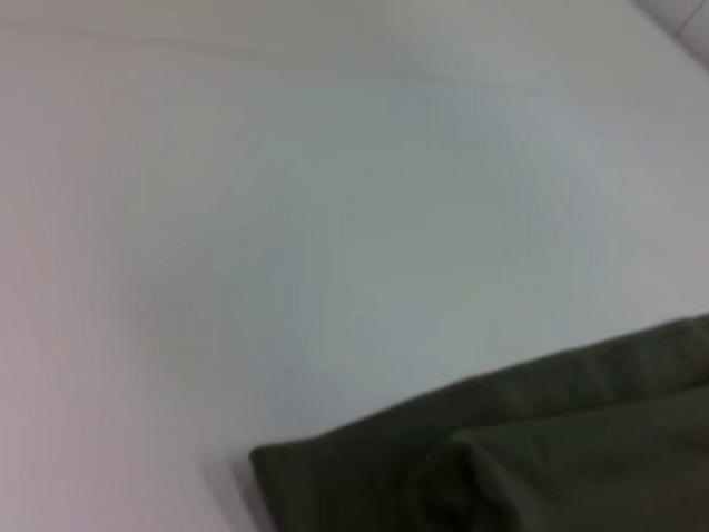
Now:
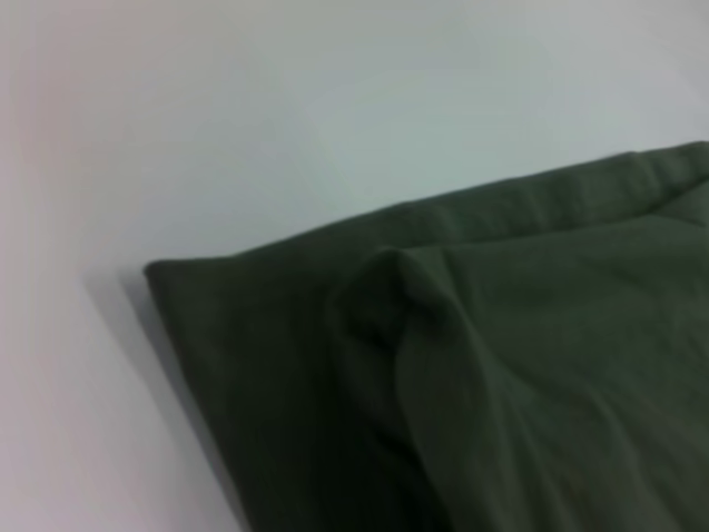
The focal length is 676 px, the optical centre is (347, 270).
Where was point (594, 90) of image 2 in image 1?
[643, 259]
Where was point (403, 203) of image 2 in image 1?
[471, 377]
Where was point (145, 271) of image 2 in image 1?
[250, 455]
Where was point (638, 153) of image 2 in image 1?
[692, 318]
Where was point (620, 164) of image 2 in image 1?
[675, 330]
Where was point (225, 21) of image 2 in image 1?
[310, 220]
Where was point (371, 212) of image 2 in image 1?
[442, 387]
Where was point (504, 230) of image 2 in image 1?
[569, 402]
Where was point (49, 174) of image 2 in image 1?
[169, 365]
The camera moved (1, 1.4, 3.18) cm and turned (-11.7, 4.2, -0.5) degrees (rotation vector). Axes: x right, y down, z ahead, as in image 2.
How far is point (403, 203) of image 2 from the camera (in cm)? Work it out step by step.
Match in image 1: (471, 377)
Lens distortion: small
With the camera's turn undone = (471, 377) rotated by (11.7, -4.2, 0.5) degrees = (419, 238)
Parallax in y = 238 - 203 = 35 px
Pixels from centre = 238 - 270 = -32 px
Depth = (focal length * move down - pixels from centre * move ahead) / parallax = (676 * 1.4 - (-32) * 3.18) / 35 = (946.4 - (-101.76)) / 35 = 1048.16 / 35 = 29.9 cm
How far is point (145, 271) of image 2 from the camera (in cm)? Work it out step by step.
Match in image 1: (250, 455)
Lens distortion: small
With the camera's turn undone = (250, 455) rotated by (11.7, -4.2, 0.5) degrees = (202, 313)
Parallax in x = 202 - 145 = 57 px
Pixels from centre = 202 - 347 = -145 px
Depth = (focal length * move right - pixels from centre * move ahead) / parallax = (676 * 1 - (-145) * 3.18) / 57 = (676 - (-461.1)) / 57 = 1137.1 / 57 = 19.9 cm
